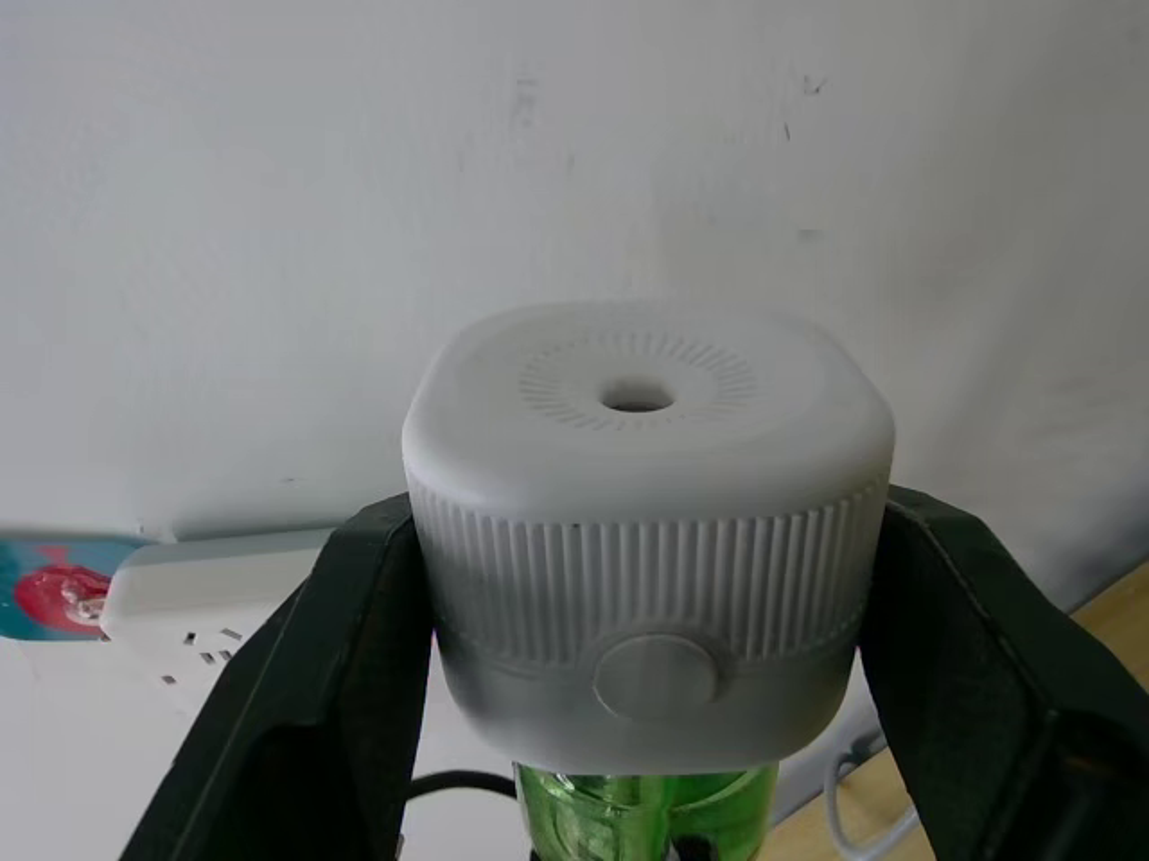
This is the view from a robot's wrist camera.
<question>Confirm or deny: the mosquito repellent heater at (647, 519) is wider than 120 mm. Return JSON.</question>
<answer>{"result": false}</answer>
